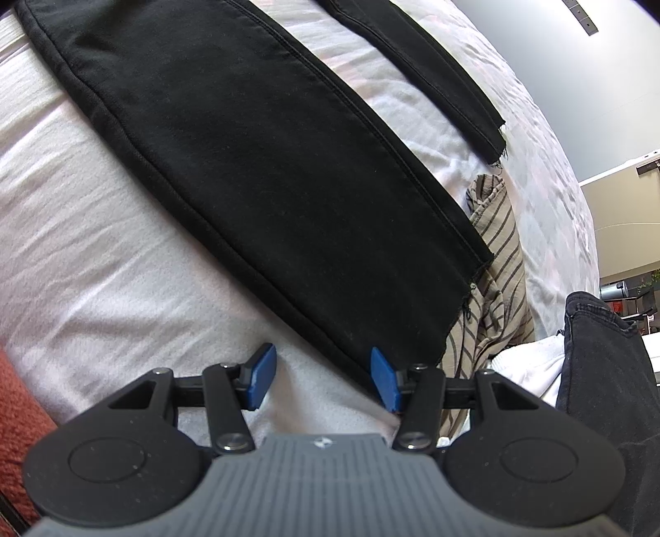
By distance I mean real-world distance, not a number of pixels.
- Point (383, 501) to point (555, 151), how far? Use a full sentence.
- A straight line from point (383, 501) to point (555, 151) would be 105.1 cm long.
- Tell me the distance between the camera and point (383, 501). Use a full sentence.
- From where the picture was taken, point (383, 501) is about 4.0 cm away.
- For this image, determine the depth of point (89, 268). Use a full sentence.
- The camera sees point (89, 268) at a depth of 11.2 cm.
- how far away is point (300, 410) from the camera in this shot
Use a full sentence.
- From where the picture was taken, point (300, 410) is about 15.1 cm away.
